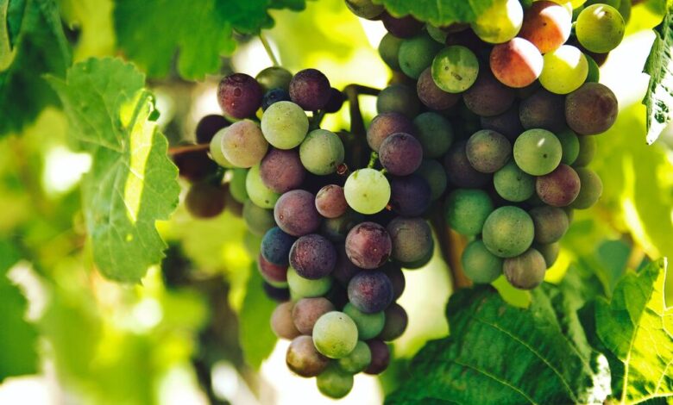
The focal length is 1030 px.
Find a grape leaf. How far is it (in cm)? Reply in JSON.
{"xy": [120, 165], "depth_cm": 34.4}
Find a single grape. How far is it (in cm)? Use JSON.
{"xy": [516, 63], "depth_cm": 29.1}
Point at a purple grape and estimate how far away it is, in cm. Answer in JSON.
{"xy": [312, 257], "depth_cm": 30.7}
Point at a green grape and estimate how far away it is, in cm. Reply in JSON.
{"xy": [600, 28], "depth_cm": 29.8}
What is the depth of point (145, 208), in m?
0.328
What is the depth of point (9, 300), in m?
0.428
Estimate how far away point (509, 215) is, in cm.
31.3
